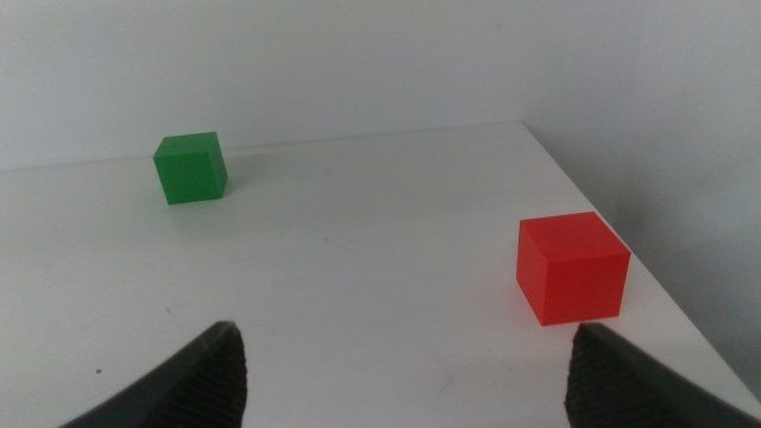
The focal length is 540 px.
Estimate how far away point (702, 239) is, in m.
0.54
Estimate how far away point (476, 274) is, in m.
0.40
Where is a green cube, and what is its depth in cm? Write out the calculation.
Position in the image: (190, 168)
Edges: (185, 134), (195, 201)
Size in pixels = sqrt((195 - 185)^2 + (201 - 134)^2) = 68 px
Physical size: about 6.8 cm
Distance from the camera = focal length * physical size / size in pixels = 540 * 6.8 / 68 = 54.0 cm
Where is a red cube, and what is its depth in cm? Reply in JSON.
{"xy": [571, 268], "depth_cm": 31.5}
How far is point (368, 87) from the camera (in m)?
0.60
